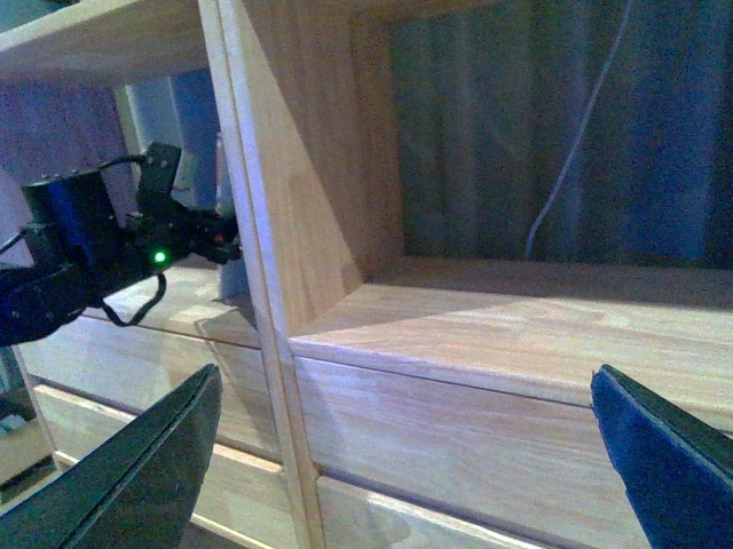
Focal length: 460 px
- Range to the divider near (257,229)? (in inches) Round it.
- Roughly 17 in
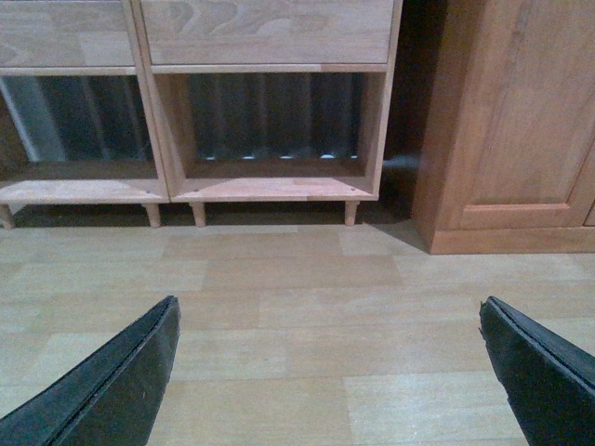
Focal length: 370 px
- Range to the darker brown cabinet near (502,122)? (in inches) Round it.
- Roughly 33 in
